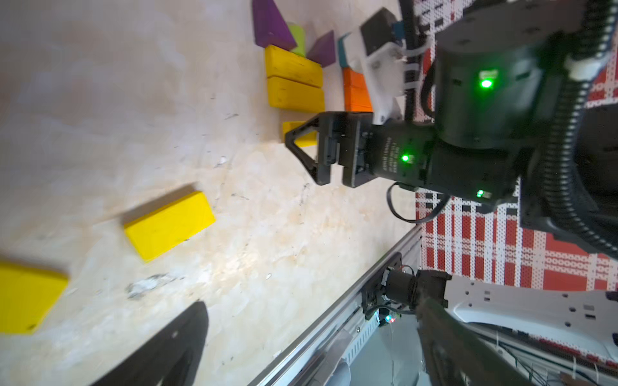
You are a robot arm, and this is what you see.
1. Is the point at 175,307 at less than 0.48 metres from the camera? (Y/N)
Y
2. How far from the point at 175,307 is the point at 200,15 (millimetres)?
250 millimetres
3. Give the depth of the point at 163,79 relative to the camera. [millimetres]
180 millimetres
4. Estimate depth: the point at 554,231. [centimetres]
13.7 centimetres
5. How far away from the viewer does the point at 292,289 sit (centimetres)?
29.8 centimetres
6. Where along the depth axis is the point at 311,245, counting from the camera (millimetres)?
324 millimetres
